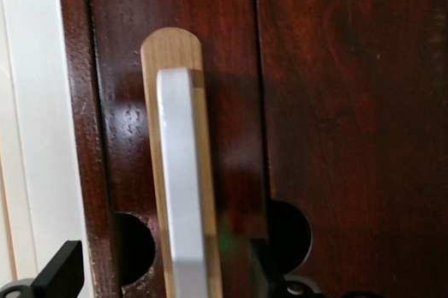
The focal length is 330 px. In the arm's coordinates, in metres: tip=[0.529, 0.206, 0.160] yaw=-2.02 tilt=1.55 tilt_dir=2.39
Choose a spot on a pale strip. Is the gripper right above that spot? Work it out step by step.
Pale strip: at (171, 53)
Spot straight below the gripper: (164, 232)
Error right in the image ~ -0.086 m (as if seen from straight overhead; perspective puts the point's pixel right of the landing spot)
Error up in the image ~ 0.015 m
Image right, in the arm's axes = (cos(yaw), sin(yaw)) = (cos(-2.02), sin(-2.02)) = (-0.434, -0.901)
Image up, in the arm's axes = (-sin(yaw), cos(yaw)) = (0.901, -0.434)
Move = error right * image right + error up * image up = -0.086 * (-0.434, -0.901) + 0.015 * (0.901, -0.434) = (0.051, 0.071) m
Target = tip + move = (0.529, 0.206) + (0.051, 0.071) = (0.580, 0.277) m
Distance to move = sqrt(0.051**2 + 0.071**2) = 0.087 m
Lined up (within 0.02 m)? 0.087 >= 0.02, so no
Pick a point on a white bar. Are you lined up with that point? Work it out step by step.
White bar: at (184, 199)
Spot straight below the gripper: (164, 232)
Error right in the image ~ -0.018 m (as if seen from straight overhead; perspective puts the point's pixel right of the landing spot)
Error up in the image ~ 0.029 m
Image right, in the arm's axes = (cos(yaw), sin(yaw)) = (cos(-2.02), sin(-2.02)) = (-0.434, -0.901)
Image up, in the arm's axes = (-sin(yaw), cos(yaw)) = (0.901, -0.434)
Move = error right * image right + error up * image up = -0.018 * (-0.434, -0.901) + 0.029 * (0.901, -0.434) = (0.034, 0.004) m
Target = tip + move = (0.529, 0.206) + (0.034, 0.004) = (0.563, 0.210) m
Distance to move = sqrt(0.034**2 + 0.004**2) = 0.034 m
Lined up (within 0.02 m)? 0.034 >= 0.02, so no
